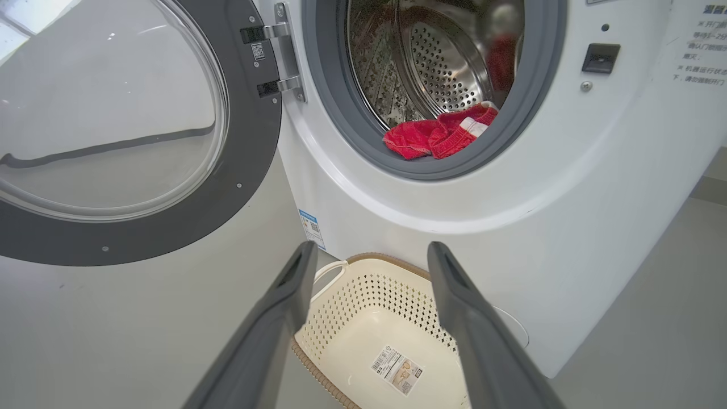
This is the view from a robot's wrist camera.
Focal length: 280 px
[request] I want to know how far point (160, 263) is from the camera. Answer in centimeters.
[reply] It's about 79 cm away.
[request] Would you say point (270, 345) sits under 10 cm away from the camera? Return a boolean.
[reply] true
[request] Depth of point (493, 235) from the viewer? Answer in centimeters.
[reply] Looks like 36 cm.
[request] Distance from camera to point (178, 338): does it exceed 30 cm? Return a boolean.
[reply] true
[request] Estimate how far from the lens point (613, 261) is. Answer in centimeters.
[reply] Roughly 28 cm.
